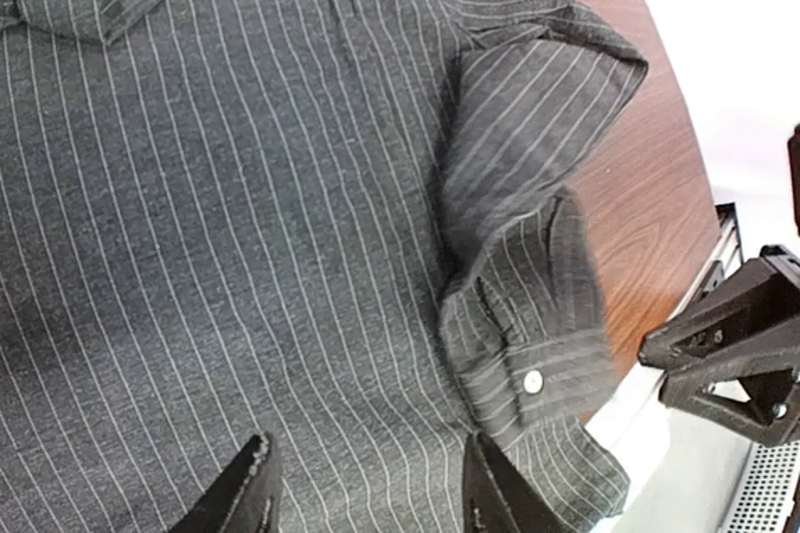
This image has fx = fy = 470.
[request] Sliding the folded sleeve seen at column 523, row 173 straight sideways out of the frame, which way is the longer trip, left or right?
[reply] Left.
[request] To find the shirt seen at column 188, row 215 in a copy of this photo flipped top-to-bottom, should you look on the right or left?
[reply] Left.
